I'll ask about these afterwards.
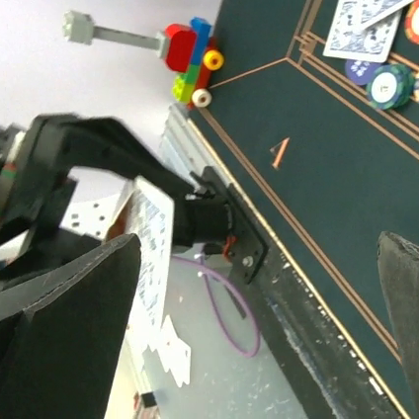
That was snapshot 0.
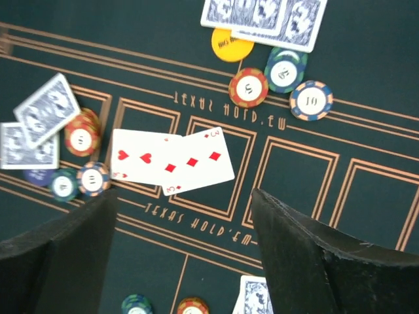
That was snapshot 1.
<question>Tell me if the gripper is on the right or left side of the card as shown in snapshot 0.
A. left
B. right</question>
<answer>A. left</answer>
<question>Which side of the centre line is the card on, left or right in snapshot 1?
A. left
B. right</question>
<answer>A. left</answer>
